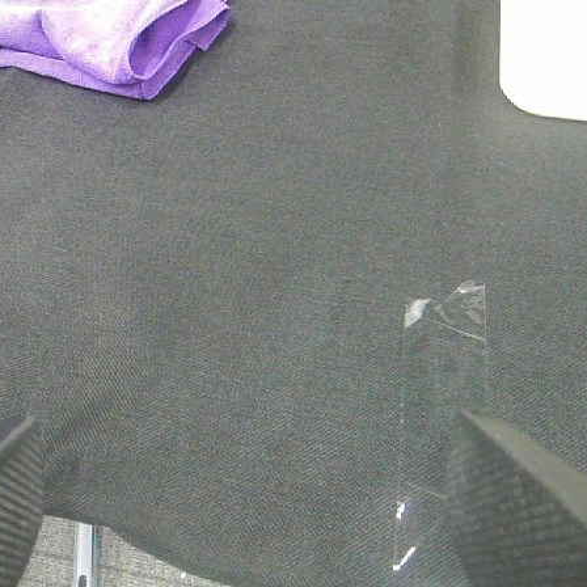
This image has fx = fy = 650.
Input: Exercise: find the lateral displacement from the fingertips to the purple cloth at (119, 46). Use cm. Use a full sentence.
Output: Relative to the jaws, the side-to-side position of the purple cloth at (119, 46) is 7.7 cm left.
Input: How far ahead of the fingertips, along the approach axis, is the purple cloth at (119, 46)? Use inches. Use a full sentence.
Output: Depth-wise, along the approach, the purple cloth at (119, 46) lies in front of the fingers by 15.6 in.
